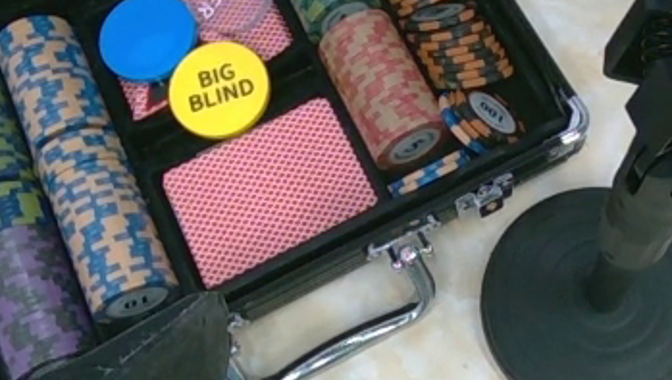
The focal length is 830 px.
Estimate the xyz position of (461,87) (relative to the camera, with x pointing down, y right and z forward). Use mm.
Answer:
(-47, 59, 386)

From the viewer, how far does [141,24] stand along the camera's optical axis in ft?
1.463

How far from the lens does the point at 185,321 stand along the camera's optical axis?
134 millimetres

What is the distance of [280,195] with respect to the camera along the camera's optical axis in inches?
15.83

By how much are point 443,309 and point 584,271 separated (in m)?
0.069

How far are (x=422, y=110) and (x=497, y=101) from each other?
0.040 metres

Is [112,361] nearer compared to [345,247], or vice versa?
[112,361]

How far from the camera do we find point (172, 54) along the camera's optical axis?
438mm

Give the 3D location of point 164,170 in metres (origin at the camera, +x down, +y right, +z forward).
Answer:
(-0.009, -0.082, 0.420)

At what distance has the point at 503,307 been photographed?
37.2cm

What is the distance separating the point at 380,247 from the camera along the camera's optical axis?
0.369m

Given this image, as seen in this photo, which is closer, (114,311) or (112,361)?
(112,361)

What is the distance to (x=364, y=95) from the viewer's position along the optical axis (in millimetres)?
387

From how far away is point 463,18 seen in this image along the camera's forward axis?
0.401 metres

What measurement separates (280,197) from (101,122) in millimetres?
94

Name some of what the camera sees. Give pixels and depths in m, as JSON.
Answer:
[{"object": "clip stand", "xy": [599, 321], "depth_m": 0.357}]

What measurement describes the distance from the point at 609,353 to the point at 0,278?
0.887ft

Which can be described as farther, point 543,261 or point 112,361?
point 543,261
